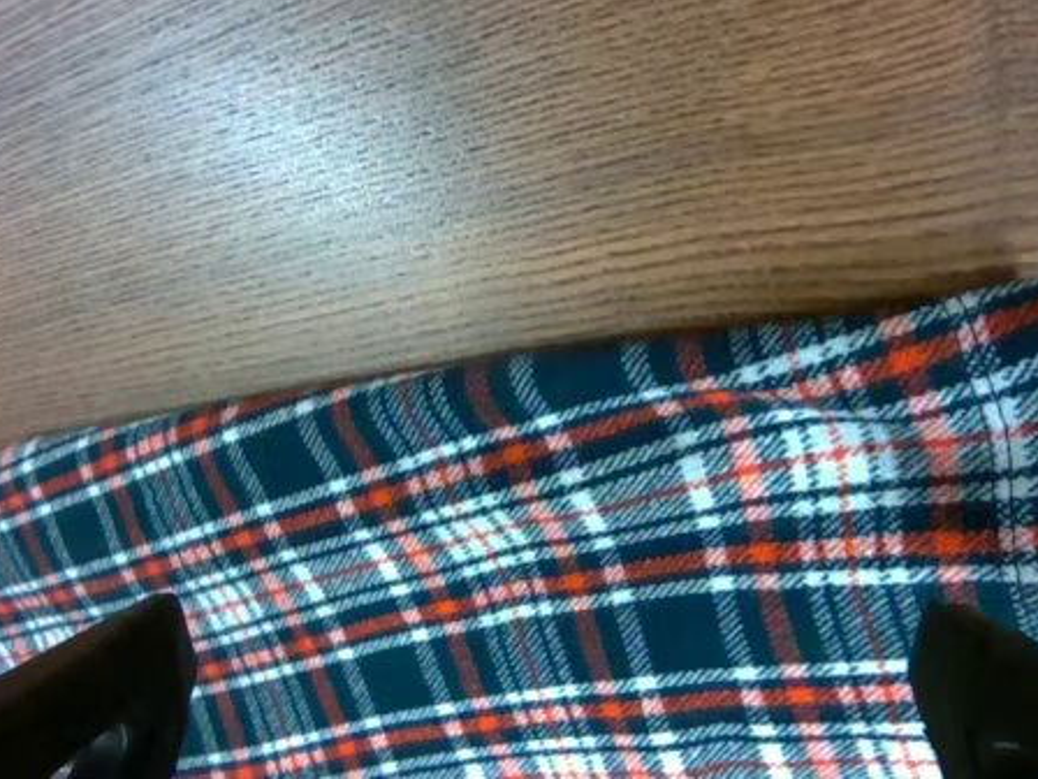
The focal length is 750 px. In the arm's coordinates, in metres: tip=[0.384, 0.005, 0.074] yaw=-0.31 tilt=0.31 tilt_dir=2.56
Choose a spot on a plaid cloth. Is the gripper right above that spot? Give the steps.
Plaid cloth: at (564, 562)
Going straight down, the gripper lands at: (674, 407)
Gap right in the picture ≈ -0.025 m
Gap up in the picture ≈ -0.046 m
Picture right, in the arm's axes = (cos(yaw), sin(yaw)) = (cos(-0.31), sin(-0.31)) = (0.952, -0.305)
Picture up, in the arm's axes = (-sin(yaw), cos(yaw)) = (0.305, 0.952)
Move = gap right × picture right + gap up × picture up = -0.025 × (0.952, -0.305) + (-0.046) × (0.305, 0.952) = (-0.038, -0.036) m
Target = tip + move = (0.384, 0.005) + (-0.038, -0.036) = (0.346, -0.031) m
Length of the move = √((-0.038)² + (-0.036)²) = 0.052 m
Lined up (within 0.02 m)? 0.052 ≥ 0.02, so no
